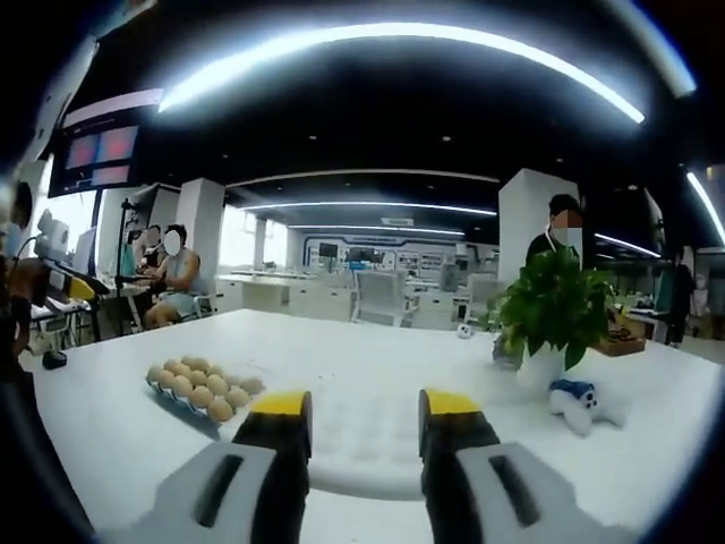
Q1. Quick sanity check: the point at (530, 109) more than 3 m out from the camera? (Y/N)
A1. N.

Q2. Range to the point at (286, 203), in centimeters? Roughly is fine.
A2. Roughly 537 cm.

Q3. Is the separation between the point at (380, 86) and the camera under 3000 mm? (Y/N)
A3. Y.

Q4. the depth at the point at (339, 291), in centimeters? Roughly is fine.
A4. 278 cm from the camera.

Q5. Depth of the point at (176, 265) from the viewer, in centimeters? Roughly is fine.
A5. 177 cm.

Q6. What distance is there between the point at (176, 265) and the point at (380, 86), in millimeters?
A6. Estimated: 2610 mm.

